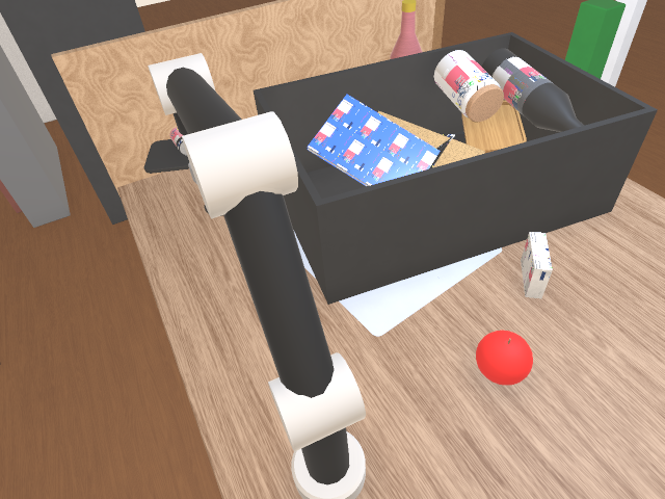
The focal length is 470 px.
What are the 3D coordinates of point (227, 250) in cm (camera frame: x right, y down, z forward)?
(-20.9, 0.1, 92.8)

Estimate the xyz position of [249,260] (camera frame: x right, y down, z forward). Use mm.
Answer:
(-71, 9, 403)

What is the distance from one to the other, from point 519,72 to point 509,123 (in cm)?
9.7

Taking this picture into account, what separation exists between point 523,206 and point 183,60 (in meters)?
0.600

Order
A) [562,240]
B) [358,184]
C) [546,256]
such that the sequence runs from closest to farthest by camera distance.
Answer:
[546,256]
[562,240]
[358,184]

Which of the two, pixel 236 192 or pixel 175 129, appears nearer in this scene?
pixel 236 192

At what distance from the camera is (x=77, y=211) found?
2.225 m

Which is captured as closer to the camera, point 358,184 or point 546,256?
point 546,256

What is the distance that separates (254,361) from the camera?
0.740 meters

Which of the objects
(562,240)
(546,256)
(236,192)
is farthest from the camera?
(562,240)

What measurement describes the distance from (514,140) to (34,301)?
182.1 cm

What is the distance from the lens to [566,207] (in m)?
0.868

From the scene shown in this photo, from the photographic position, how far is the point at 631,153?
0.829 m

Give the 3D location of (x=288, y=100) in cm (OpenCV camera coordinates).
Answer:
(-9.1, -30.6, 96.0)

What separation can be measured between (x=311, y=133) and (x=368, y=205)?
400mm

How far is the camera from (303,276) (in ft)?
1.394

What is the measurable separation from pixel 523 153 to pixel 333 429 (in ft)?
1.715

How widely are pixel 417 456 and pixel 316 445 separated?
195 millimetres

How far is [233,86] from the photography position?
120.6 centimetres

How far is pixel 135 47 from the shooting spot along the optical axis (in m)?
1.044

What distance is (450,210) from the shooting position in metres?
0.762

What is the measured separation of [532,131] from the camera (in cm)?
106.4
